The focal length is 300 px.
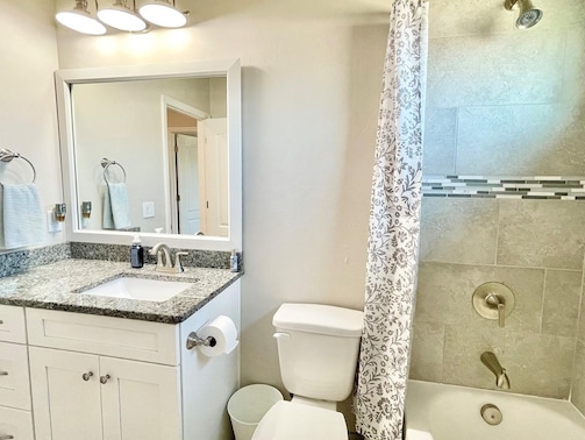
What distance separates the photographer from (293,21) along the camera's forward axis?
1.43m

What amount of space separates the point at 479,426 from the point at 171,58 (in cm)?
230

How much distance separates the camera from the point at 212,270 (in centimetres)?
164

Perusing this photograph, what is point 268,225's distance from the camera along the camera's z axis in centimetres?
158

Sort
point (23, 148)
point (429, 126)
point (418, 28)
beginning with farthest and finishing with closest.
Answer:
point (23, 148)
point (429, 126)
point (418, 28)

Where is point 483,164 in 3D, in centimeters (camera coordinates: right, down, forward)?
(86, -25, 131)

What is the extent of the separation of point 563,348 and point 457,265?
1.87 feet

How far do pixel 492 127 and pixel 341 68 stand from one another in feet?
2.40

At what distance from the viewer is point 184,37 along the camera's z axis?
5.12ft

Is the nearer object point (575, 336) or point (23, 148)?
point (575, 336)

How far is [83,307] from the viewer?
1171 mm

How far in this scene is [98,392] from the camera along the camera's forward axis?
1237mm

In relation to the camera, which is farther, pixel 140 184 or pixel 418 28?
pixel 140 184

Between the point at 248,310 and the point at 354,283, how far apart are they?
59 cm

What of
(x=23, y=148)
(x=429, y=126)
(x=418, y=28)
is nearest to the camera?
(x=418, y=28)

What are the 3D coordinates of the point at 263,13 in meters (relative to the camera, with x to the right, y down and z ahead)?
(-0.14, -1.03, 1.46)

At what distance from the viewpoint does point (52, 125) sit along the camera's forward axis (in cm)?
173

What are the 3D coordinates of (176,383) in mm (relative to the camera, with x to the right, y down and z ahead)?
(-416, 587, 1140)

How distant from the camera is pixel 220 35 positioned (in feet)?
4.99

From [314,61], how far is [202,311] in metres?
1.25

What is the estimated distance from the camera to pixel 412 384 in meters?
1.47

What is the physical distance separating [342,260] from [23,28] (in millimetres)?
1989

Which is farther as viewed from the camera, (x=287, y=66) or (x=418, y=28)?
(x=287, y=66)
